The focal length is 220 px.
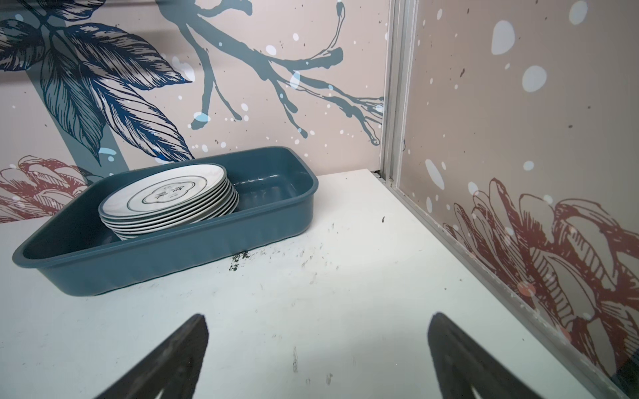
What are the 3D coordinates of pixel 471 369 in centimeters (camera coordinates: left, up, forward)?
(-4.7, -5.0, 6.9)

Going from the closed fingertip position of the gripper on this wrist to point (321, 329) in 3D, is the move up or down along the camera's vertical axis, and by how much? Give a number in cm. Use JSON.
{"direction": "down", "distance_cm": 7.4}

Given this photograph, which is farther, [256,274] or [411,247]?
[411,247]

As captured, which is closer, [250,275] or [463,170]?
[250,275]

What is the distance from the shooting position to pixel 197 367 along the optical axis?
0.285 ft

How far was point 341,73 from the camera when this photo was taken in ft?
1.52

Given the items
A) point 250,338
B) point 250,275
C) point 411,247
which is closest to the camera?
point 250,338

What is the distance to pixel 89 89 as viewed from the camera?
40.2 centimetres

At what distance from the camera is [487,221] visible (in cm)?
31.5

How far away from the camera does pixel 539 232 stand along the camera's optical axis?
25.0cm

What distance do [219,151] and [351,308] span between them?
40.7 centimetres

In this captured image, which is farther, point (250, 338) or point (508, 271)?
point (508, 271)

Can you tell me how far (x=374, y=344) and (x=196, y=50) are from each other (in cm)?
50.7

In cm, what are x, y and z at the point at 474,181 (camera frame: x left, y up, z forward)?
(-22.6, 2.0, 32.4)

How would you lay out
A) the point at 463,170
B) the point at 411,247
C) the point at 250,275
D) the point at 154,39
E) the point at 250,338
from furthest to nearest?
1. the point at 154,39
2. the point at 463,170
3. the point at 411,247
4. the point at 250,275
5. the point at 250,338

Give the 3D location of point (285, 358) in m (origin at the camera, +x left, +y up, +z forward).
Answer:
(0.030, -0.139, 0.205)

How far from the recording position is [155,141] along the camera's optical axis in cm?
45.7

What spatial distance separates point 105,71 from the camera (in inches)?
15.58

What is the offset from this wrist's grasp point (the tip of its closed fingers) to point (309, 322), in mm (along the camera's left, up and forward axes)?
(8, -72, 138)

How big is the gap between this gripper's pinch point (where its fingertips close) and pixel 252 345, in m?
0.16

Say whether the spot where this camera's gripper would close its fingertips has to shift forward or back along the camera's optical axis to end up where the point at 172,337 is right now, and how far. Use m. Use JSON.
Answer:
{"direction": "back", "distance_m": 0.017}

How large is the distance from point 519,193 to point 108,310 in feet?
1.61

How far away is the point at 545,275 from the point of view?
25.1 centimetres

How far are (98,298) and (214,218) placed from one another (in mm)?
168

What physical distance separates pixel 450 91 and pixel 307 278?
0.33 m

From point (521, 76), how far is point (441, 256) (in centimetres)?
21.0

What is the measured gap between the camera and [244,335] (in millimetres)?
225
